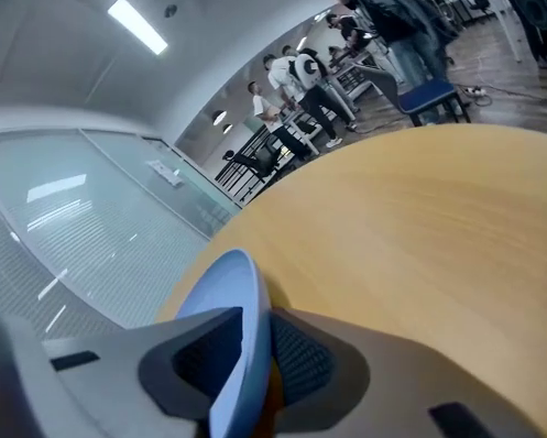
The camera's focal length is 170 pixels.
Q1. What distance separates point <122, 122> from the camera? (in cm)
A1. 180.9 cm

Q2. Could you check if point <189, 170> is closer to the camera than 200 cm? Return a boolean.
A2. false

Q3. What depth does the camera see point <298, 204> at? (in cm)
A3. 25.3 cm

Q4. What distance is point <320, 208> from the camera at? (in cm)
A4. 20.3 cm

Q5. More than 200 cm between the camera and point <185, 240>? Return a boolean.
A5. false

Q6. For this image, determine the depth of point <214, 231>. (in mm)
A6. 1782 mm

